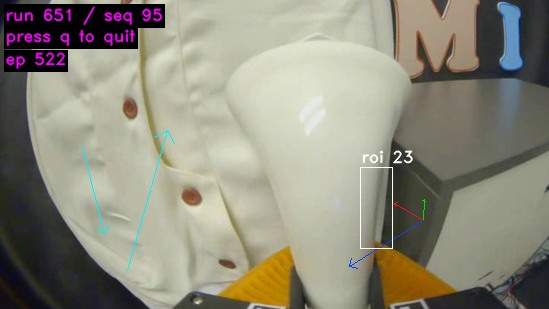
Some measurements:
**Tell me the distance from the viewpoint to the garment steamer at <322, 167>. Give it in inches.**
3.9

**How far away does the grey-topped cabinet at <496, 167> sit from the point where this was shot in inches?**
4.8

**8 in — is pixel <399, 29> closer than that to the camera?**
No.

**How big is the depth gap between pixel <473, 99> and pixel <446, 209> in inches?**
4.6

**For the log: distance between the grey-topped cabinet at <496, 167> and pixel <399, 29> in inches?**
18.7

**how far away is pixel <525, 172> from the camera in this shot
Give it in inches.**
5.1

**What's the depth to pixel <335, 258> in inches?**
3.8

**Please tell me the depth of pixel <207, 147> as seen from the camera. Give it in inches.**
6.4

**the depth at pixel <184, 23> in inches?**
5.3

